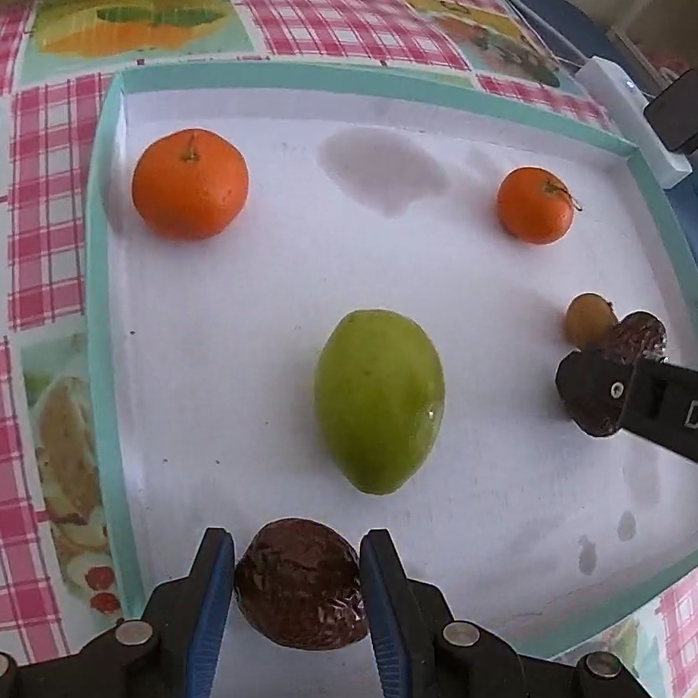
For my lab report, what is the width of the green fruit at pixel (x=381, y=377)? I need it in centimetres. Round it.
4 centimetres
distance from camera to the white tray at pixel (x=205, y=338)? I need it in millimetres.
155 millimetres
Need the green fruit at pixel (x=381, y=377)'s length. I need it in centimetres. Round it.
5 centimetres
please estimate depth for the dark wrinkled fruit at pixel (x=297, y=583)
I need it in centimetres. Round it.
12 centimetres
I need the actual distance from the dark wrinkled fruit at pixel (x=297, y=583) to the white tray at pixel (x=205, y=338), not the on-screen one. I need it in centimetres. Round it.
8 centimetres
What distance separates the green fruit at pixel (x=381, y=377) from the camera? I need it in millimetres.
128 millimetres
